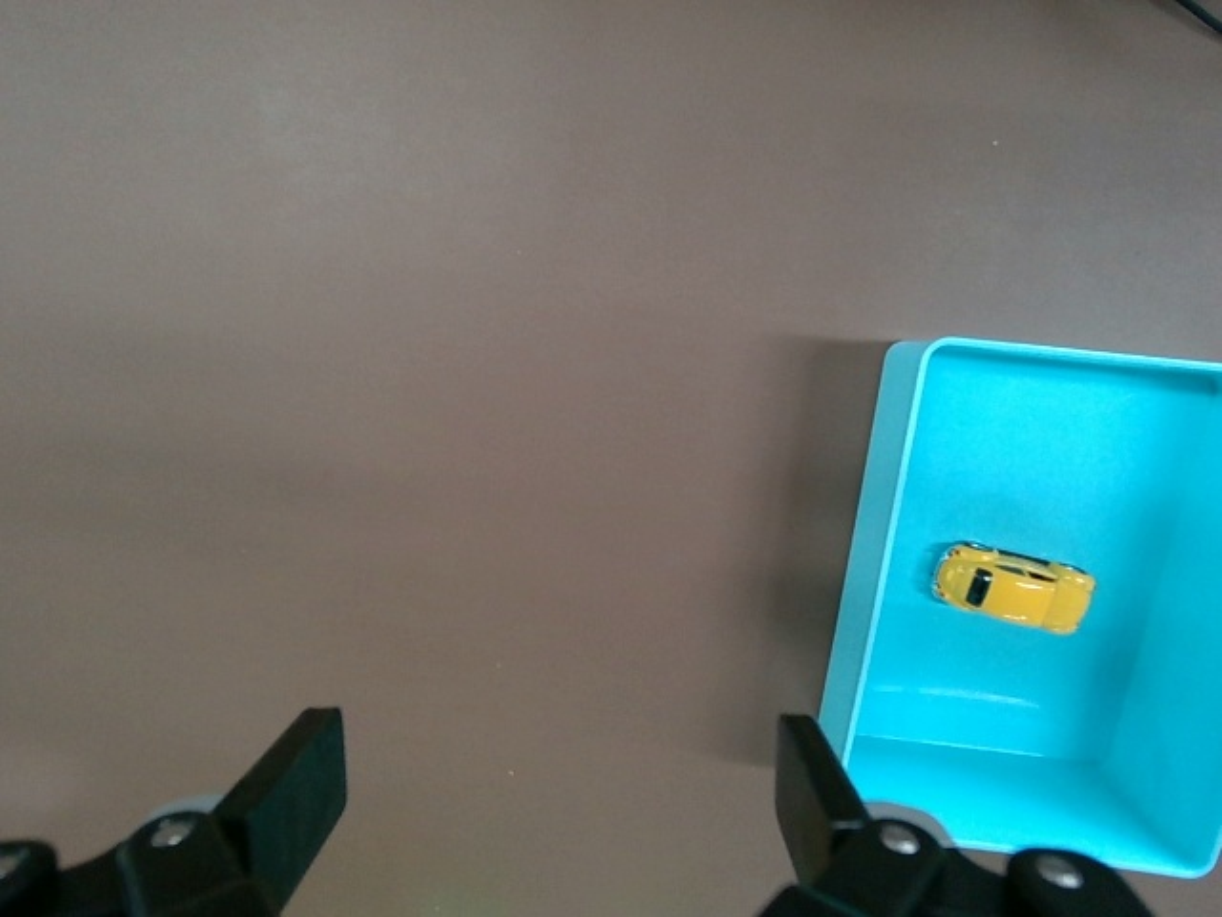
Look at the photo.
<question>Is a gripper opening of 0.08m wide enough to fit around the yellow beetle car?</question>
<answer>Yes.</answer>
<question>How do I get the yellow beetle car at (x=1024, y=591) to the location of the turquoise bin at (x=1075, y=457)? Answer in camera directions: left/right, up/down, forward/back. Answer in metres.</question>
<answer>0.045m right / 0.089m up / 0.016m forward.</answer>
